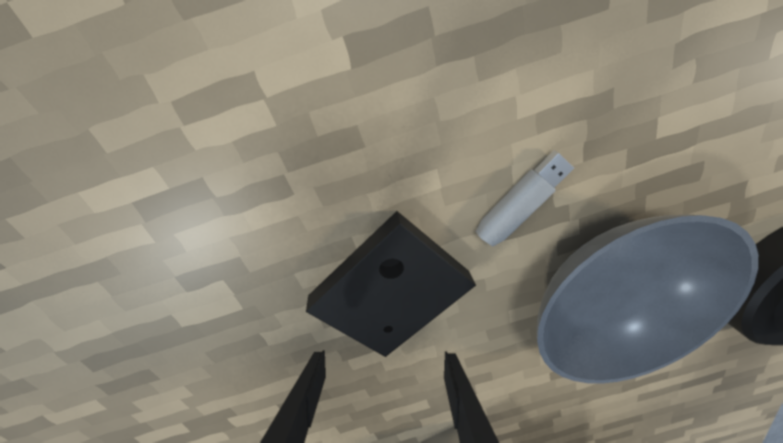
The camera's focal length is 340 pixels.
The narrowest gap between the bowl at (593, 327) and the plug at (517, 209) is 2.8 cm.
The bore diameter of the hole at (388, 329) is 0.5 cm.
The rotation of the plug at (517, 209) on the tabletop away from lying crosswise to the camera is 52 degrees.
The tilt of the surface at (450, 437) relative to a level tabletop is 90 degrees.
